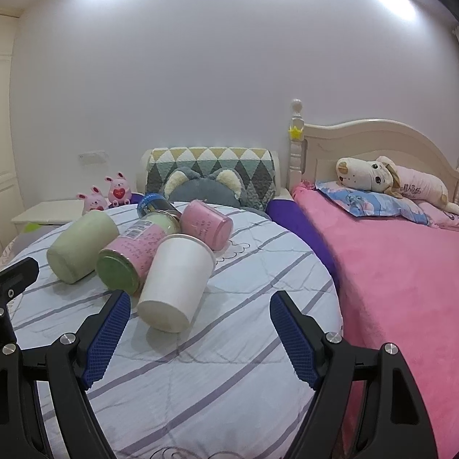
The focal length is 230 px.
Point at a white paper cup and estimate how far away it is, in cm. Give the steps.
Pixel: (184, 262)
Edges: (149, 272), (202, 294)
Size in pixels = sqrt((202 - 149)^2 + (294 - 272)^2) = 57 px
Physical size: about 5.7 cm
Distance = focal length * physical size / size in pixels = 230 * 5.7 / 57 = 23.0 cm
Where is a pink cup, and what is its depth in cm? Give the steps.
Pixel: (202, 221)
Edges: (183, 211), (228, 238)
Size in pixels = sqrt((228 - 183)^2 + (238 - 211)^2) = 52 px
Physical size: about 8.1 cm
Distance = focal length * physical size / size in pixels = 230 * 8.1 / 52 = 35.8 cm
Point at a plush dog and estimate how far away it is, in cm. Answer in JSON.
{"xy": [379, 176], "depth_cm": 84.9}
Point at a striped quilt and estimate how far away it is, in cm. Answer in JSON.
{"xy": [218, 389], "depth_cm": 14.8}
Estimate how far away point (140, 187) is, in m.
1.167
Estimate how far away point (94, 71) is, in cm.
103.4
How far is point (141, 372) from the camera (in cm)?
16.4
